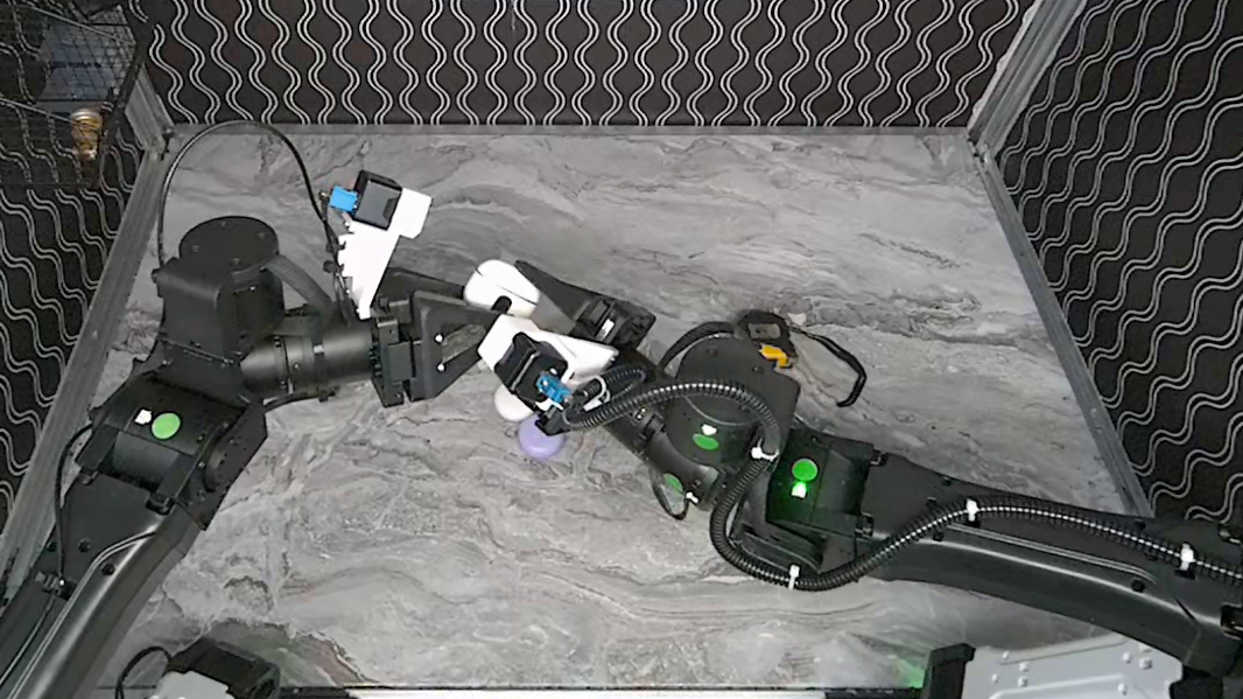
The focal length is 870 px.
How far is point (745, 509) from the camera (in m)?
0.531
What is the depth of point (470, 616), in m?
0.831
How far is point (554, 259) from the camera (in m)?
1.101
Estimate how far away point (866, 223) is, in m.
1.139
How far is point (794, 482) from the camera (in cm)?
53.5
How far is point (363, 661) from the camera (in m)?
0.806
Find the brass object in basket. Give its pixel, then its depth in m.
(83, 124), 0.825 m
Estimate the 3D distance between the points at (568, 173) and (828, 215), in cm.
34.9
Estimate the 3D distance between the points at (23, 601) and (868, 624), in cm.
72.1
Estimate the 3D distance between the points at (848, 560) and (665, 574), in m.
0.381
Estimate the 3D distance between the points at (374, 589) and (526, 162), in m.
0.578
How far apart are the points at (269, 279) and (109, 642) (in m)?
0.207
